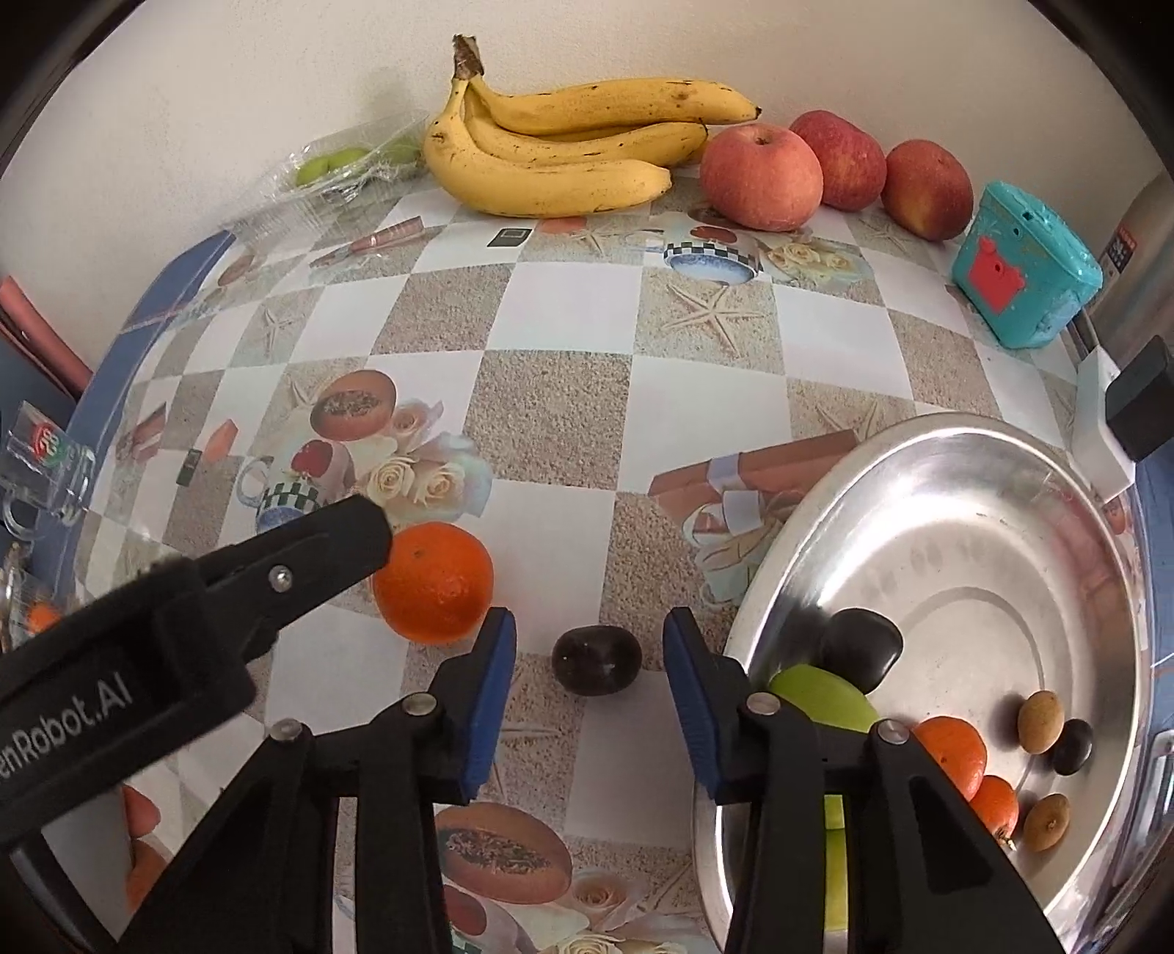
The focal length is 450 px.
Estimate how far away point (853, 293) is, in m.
0.19
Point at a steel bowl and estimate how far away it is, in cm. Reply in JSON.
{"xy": [954, 456], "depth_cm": 12.8}
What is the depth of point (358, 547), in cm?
9.2
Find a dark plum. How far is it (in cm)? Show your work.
Location: (596, 659)
Edges: (551, 660), (642, 660)
Apparent size = 642 - 551 = 91 px
True size ≈ 2.7 cm
Depth = focal length * true size / apparent size = 450 * 2.7 / 91 = 13.4 cm
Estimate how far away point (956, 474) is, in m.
0.13
